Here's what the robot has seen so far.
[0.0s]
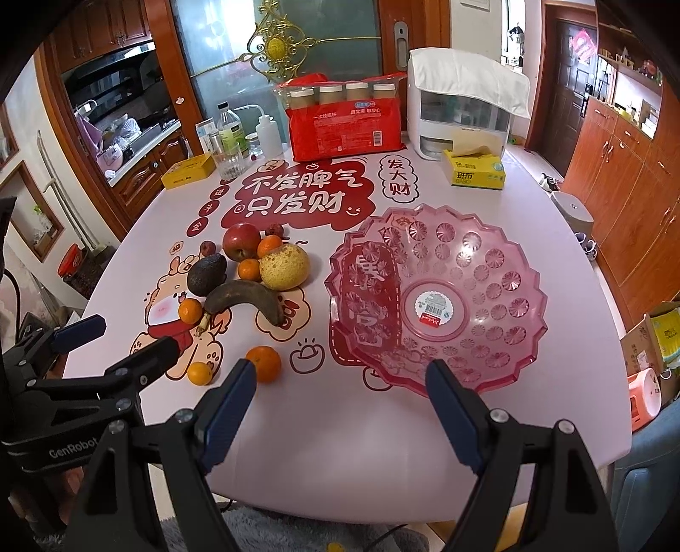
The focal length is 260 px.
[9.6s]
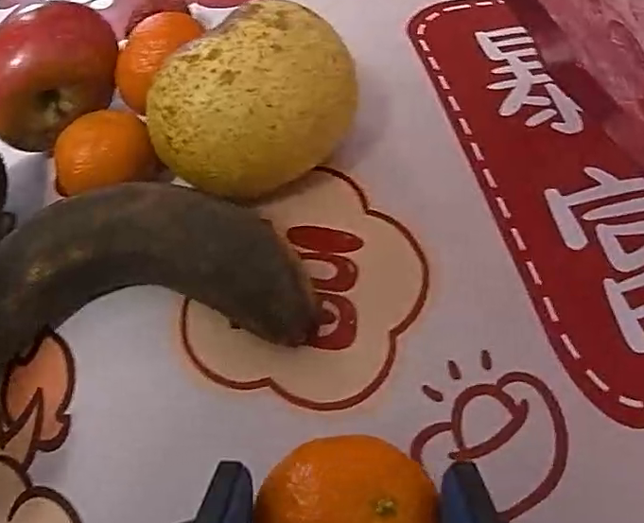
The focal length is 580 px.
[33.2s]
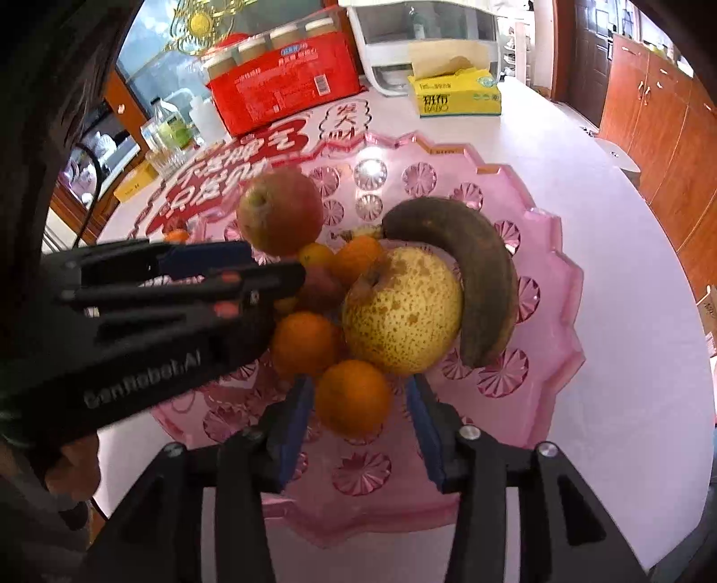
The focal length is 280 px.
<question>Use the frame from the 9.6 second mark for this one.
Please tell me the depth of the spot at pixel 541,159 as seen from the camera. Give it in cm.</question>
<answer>roughly 19.4 cm</answer>
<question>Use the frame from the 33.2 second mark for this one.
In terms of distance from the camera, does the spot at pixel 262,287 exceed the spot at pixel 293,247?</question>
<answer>no</answer>
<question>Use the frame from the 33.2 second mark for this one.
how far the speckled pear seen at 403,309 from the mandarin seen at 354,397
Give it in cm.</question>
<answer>roughly 4.5 cm</answer>
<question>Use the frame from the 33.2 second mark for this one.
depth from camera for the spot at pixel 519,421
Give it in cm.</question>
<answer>roughly 9.2 cm</answer>
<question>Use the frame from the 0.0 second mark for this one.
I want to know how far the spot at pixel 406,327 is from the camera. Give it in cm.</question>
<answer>roughly 32.3 cm</answer>
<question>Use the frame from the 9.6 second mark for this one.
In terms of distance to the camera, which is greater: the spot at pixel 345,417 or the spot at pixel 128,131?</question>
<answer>the spot at pixel 128,131</answer>
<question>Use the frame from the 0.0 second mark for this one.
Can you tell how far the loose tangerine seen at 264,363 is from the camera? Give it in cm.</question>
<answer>roughly 28.0 cm</answer>
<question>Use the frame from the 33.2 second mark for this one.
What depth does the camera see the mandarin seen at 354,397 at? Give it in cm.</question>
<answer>roughly 10.6 cm</answer>
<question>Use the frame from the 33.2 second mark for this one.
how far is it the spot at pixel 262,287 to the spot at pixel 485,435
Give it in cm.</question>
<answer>roughly 9.9 cm</answer>
